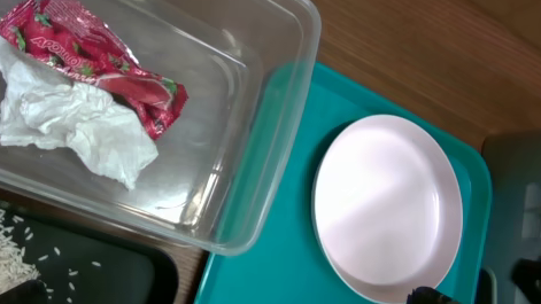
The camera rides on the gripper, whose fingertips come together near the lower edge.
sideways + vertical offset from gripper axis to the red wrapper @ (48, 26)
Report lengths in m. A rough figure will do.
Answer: It's 0.12 m left and 0.05 m up in the gripper's frame.
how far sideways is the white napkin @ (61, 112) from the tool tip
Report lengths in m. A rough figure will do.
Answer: 0.12 m left.
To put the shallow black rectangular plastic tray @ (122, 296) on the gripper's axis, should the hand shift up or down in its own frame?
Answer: The gripper should go down.
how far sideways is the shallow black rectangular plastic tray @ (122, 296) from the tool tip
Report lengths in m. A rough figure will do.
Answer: 0.08 m left.
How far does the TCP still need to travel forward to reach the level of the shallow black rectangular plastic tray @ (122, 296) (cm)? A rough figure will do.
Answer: 15 cm from the fingertips.
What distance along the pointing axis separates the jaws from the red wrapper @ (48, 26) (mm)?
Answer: The red wrapper @ (48, 26) is 197 mm ahead.
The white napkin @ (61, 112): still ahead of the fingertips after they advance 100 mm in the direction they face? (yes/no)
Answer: Yes.
